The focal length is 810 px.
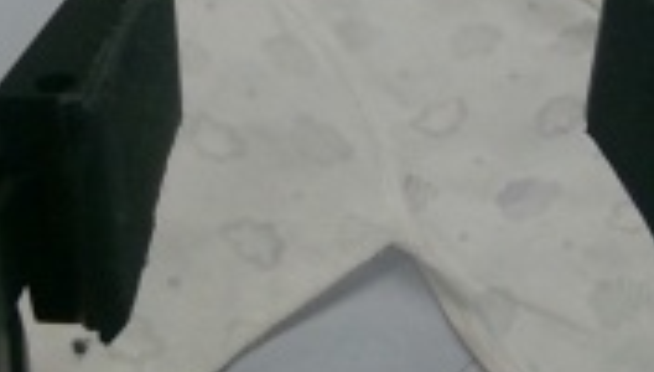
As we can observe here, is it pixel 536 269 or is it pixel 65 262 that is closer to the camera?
pixel 65 262

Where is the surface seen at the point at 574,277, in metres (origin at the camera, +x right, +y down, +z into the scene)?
(0.072, 0.026, 0.240)

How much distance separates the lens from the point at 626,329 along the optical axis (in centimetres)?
23.4

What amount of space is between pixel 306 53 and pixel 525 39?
0.079 meters

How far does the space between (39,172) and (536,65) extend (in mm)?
226

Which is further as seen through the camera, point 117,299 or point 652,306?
point 652,306

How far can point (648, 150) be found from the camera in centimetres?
10.0

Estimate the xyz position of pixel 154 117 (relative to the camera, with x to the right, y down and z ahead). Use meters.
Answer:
(-0.022, -0.009, 0.101)

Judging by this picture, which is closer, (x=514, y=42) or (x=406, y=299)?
(x=406, y=299)

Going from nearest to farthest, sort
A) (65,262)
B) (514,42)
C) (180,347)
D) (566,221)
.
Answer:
(65,262)
(180,347)
(566,221)
(514,42)

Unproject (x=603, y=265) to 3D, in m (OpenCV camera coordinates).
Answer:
(0.082, 0.023, 0.242)

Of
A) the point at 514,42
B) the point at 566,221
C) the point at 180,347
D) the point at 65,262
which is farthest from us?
the point at 514,42

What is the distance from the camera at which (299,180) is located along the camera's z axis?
250 millimetres

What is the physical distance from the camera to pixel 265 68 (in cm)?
26.9

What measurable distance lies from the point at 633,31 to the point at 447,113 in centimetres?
16.3

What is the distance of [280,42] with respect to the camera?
10.79 inches

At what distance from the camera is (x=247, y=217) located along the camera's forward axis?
24.2 centimetres

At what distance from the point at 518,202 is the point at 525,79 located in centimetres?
4.8

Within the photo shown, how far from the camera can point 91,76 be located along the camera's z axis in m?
0.082

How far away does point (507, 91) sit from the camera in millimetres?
271

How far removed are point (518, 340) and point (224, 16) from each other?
0.143 meters

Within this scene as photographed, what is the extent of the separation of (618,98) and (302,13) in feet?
0.614

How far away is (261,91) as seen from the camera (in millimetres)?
264
